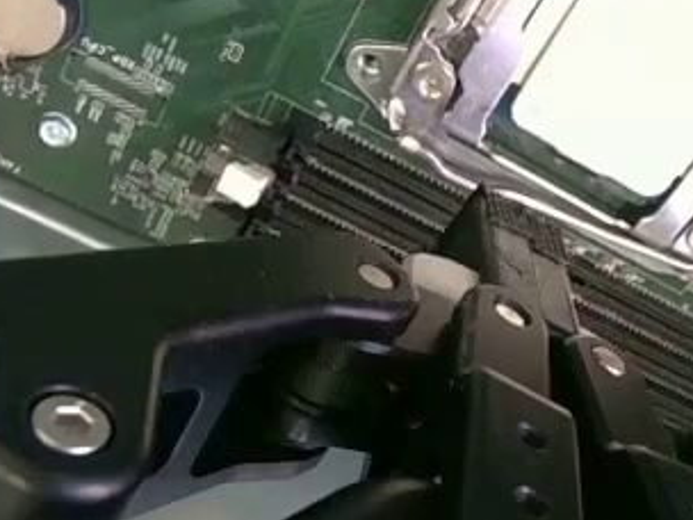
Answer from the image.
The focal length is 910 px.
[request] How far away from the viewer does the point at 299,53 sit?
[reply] about 19.0 cm
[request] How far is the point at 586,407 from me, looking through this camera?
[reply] about 11.3 cm
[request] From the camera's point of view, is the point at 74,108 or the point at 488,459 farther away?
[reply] the point at 74,108
